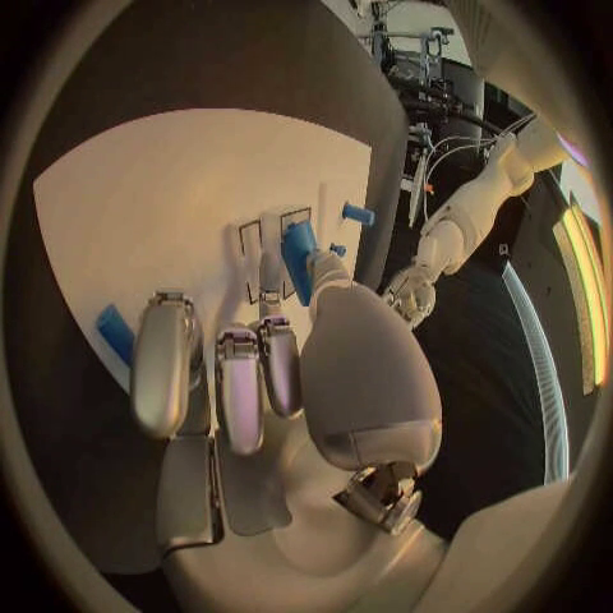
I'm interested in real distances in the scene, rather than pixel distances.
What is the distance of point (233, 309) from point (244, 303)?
12 millimetres

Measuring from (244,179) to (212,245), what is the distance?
46 mm

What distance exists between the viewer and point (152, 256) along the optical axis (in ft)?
0.260

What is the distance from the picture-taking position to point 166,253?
8.6cm

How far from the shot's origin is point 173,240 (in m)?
0.087

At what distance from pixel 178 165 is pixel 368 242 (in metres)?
0.400

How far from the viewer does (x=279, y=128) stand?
0.373 feet

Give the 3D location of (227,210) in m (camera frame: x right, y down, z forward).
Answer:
(-0.054, -0.056, 0.110)

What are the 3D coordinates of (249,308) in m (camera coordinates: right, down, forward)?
(-0.051, 0.000, 0.161)

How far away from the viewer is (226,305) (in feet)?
0.453

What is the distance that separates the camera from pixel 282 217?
0.431 ft

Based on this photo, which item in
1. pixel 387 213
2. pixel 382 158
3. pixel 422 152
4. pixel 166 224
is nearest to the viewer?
pixel 166 224

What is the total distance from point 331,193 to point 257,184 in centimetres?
11.3

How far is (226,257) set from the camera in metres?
0.123

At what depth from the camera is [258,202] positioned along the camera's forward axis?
0.127 metres

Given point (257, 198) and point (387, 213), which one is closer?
point (257, 198)

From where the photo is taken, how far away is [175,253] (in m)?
0.091

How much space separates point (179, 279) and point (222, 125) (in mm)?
88

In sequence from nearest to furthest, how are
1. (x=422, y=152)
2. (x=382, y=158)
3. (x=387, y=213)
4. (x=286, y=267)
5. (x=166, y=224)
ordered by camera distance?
(x=166, y=224) → (x=286, y=267) → (x=382, y=158) → (x=387, y=213) → (x=422, y=152)

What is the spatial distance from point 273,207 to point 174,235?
8.5 centimetres

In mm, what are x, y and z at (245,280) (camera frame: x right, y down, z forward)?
(-45, -17, 132)

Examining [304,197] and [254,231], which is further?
[304,197]

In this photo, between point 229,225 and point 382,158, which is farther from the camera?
point 382,158
